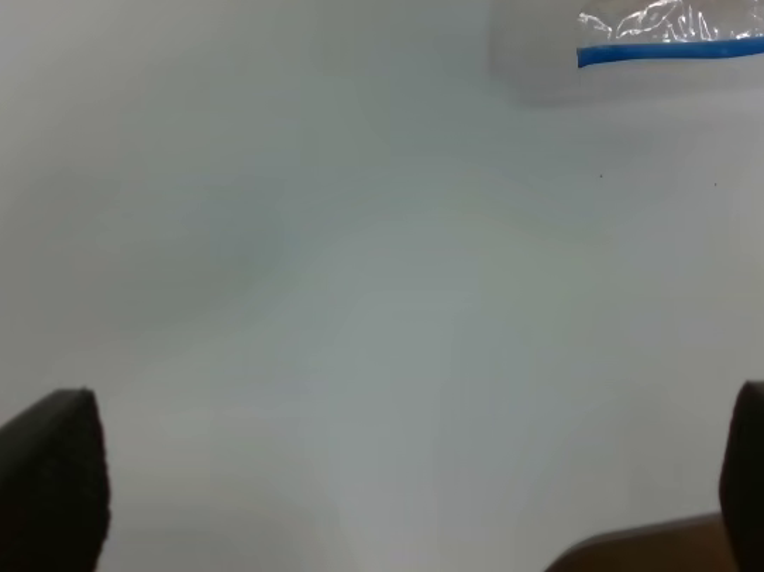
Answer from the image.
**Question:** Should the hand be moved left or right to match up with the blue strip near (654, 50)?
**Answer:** right

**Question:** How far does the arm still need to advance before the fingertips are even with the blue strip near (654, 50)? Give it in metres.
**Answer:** ~0.360 metres

